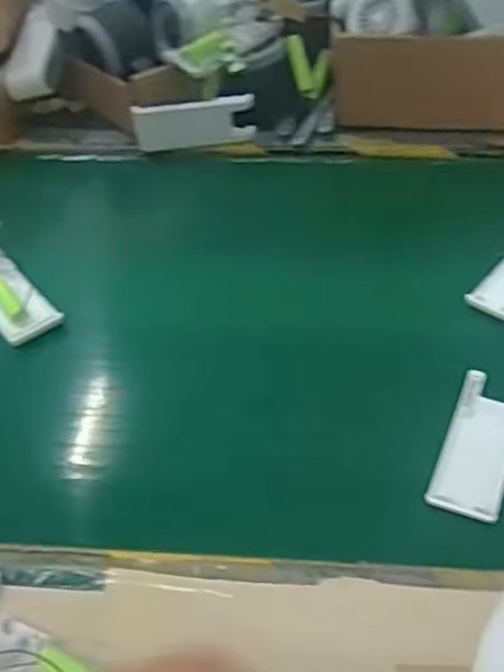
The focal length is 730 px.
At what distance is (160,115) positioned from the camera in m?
0.672

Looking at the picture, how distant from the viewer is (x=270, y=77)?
70.7 cm

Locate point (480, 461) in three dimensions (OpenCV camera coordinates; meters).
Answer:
(0.135, 0.074, 0.418)

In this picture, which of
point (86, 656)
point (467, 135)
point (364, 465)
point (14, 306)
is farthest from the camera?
point (467, 135)

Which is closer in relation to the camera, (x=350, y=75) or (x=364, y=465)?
(x=364, y=465)

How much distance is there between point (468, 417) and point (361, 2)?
406 millimetres

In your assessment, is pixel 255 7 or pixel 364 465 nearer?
pixel 364 465

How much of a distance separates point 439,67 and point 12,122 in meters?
0.397

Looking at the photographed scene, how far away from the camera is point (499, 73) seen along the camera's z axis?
2.098ft

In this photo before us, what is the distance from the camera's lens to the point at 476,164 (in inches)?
25.98

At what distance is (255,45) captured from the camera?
69.3cm

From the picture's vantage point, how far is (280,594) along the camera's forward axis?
36.0 cm

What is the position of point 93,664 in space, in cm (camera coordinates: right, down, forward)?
(-7.4, 15.3, 33.0)

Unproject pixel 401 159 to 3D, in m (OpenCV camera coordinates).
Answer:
(0.136, -0.158, 0.670)

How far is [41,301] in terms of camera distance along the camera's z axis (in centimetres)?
54.0

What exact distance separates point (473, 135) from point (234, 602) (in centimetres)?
49.5

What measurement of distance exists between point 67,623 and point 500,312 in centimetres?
34.7

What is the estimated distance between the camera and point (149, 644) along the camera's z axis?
33.8cm

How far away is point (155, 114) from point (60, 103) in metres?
0.134

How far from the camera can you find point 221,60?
67.4 centimetres

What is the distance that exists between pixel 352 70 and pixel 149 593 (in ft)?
1.660

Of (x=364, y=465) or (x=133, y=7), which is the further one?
(x=133, y=7)

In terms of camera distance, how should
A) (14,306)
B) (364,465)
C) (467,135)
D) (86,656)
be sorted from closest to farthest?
1. (86,656)
2. (14,306)
3. (364,465)
4. (467,135)
